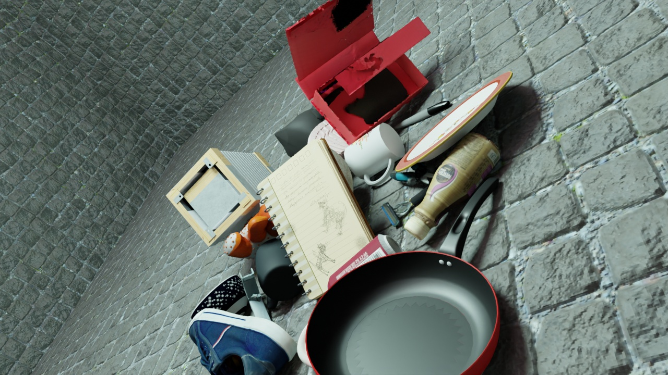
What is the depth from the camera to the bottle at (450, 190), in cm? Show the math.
Opposite edges: (490, 140), (412, 235)
True size parallel to the image plane: about 17.4 cm
Size in pixels = sqrt((490 - 412)^2 + (235 - 140)^2) = 123 px
Focal length: about 480 px
Depth = focal length * true size / size in pixels = 480 * 17.4 / 123 = 67.9 cm
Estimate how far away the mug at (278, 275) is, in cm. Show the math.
Opposite edges: (262, 243), (289, 300)
True size parallel to the image plane: about 11.4 cm
Size in pixels = sqrt((289 - 262)^2 + (300 - 243)^2) = 63 px
Depth = focal length * true size / size in pixels = 480 * 11.4 / 63 = 86.9 cm
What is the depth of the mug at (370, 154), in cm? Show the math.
Opposite edges: (353, 173), (401, 139)
True size parallel to the image plane: about 11.2 cm
Size in pixels = sqrt((401 - 353)^2 + (173 - 139)^2) = 59 px
Depth = focal length * true size / size in pixels = 480 * 11.2 / 59 = 91.1 cm
